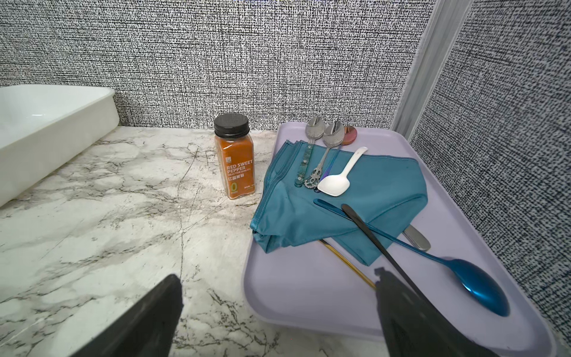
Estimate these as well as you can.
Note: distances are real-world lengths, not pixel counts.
**Work out how far the point at (376, 234) is from the point at (287, 106).**
roughly 34.0 cm

**does the point at (485, 192) sit closer to the lens than the point at (459, 269) does
(Y/N)**
N

**Is the point at (376, 234) set back farther from the camera than the point at (213, 187)? (Y/N)**
N

**Is the camera more than 90 cm away from the point at (287, 106)? (Y/N)**
N

**depth of the point at (463, 339)**
roughly 5.9 cm

**please estimate depth for the point at (412, 220)**
roughly 26.0 cm

**Straight-line distance, the point at (459, 269) to the point at (485, 192)?**
roughly 18.2 cm

**Could you tell me how far apart the point at (213, 187) and the point at (412, 220) really are?**
roughly 28.6 cm

